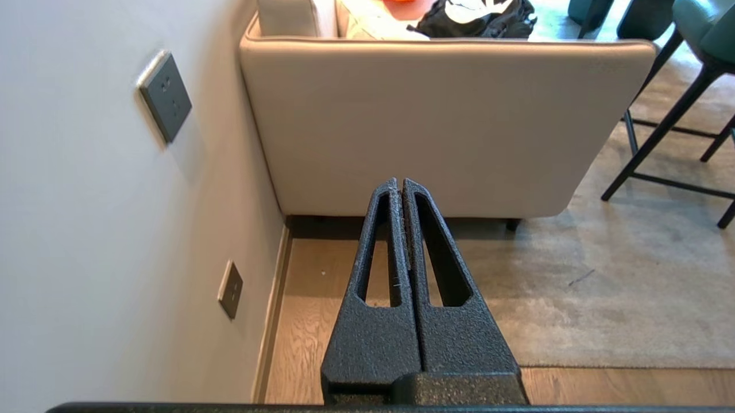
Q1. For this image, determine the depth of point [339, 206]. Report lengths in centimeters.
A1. 107.3 cm.

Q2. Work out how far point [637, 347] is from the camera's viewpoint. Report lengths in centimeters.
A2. 100.6 cm.

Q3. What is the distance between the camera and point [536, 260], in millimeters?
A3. 1179 mm.

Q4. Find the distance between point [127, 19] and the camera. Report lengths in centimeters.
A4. 39.0 cm.

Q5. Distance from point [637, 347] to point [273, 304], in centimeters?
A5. 99.2 cm.

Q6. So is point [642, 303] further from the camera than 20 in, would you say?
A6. Yes.

